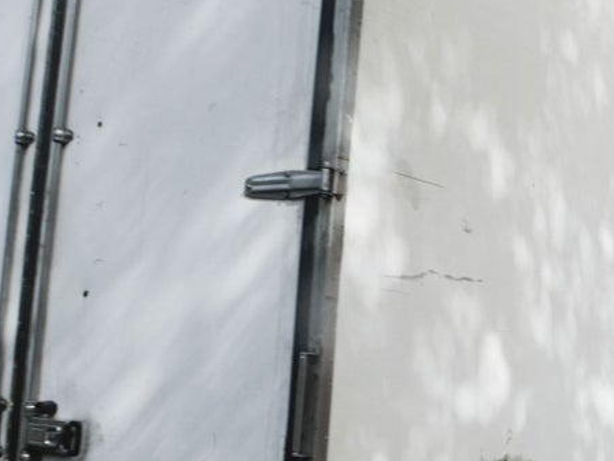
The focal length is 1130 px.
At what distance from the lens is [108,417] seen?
3556mm

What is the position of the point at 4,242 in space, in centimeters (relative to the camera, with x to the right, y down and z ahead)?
(-98, 4, 392)

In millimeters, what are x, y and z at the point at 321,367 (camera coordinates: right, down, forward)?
(43, 370, 3076)

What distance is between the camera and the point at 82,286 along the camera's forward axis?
3.72 metres

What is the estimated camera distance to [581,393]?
13.9 ft

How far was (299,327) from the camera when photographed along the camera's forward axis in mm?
3127

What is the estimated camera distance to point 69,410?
367cm

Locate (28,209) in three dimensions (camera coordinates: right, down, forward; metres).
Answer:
(-0.90, -0.07, 3.88)

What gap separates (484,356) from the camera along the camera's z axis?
3717mm

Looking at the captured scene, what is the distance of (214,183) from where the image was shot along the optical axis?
135 inches

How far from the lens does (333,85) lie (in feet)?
10.5

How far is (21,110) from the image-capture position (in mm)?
3970
